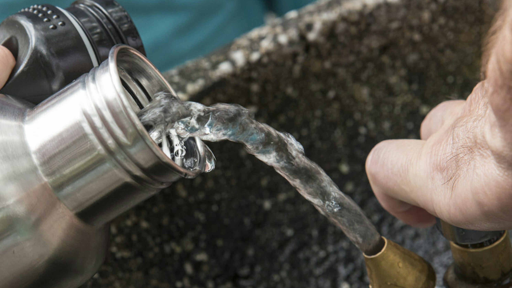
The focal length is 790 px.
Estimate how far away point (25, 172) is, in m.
0.26
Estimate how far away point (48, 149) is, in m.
0.26
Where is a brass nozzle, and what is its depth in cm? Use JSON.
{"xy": [400, 278], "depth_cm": 28.9}
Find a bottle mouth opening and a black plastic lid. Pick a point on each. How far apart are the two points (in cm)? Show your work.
Bottle mouth opening: at (140, 96), depth ≈ 27.8 cm
Black plastic lid: at (61, 44), depth ≈ 29.1 cm
Gap across the image ≈ 3.6 cm
Depth gap = 29.1 - 27.8 = 1.3 cm
Distance = √(gap across the image² + depth gap²) = √(3.6² + 1.3²) = 3.8 cm
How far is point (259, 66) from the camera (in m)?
0.40
